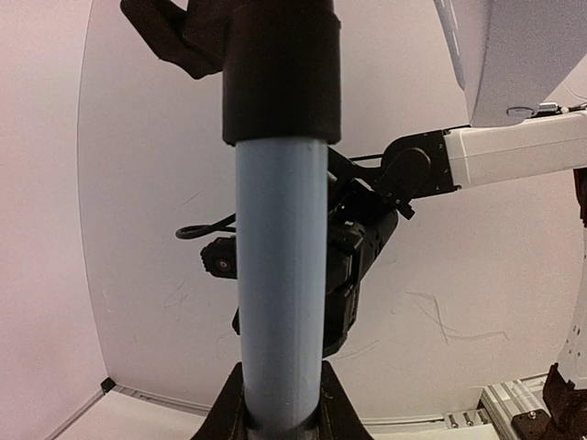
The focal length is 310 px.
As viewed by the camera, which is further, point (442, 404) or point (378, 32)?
point (442, 404)

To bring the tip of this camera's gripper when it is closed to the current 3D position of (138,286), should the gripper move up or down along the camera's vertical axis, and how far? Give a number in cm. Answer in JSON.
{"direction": "down", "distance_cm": 7.3}

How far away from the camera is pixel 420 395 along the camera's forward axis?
446 millimetres

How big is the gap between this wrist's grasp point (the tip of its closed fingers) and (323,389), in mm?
23

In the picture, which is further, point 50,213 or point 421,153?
point 50,213

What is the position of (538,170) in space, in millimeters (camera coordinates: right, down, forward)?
(237, -42, 223)

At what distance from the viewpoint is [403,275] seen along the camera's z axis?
1.425 feet

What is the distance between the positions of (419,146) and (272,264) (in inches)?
9.53

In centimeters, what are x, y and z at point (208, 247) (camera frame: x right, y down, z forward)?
(-7.1, 3.1, 28.3)

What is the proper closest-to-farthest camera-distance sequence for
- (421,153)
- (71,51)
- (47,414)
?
1. (421,153)
2. (47,414)
3. (71,51)

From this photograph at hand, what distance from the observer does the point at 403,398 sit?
451 millimetres

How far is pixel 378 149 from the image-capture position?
1.376 ft

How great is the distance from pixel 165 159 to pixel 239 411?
45.5cm

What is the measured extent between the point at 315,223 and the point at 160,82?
49.1cm

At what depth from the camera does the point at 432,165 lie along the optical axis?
0.253 m

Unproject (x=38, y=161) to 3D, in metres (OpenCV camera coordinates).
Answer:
(-0.401, -0.086, 0.397)

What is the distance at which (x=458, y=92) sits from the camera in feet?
1.282

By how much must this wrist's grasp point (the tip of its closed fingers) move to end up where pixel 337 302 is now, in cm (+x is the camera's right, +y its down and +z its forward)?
(4.0, 1.4, 13.4)

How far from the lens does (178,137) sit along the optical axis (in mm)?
456

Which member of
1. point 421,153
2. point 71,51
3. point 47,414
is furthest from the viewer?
point 71,51

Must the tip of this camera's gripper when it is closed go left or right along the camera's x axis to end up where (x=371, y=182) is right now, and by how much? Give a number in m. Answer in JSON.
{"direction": "right", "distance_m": 0.081}

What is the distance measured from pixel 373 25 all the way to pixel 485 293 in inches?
17.76

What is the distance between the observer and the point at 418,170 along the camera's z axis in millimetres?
249

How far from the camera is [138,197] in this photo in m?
0.476

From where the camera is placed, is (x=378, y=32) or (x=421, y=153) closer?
(x=421, y=153)

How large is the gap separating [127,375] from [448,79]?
2.575ft

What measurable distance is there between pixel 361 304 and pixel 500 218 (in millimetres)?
256
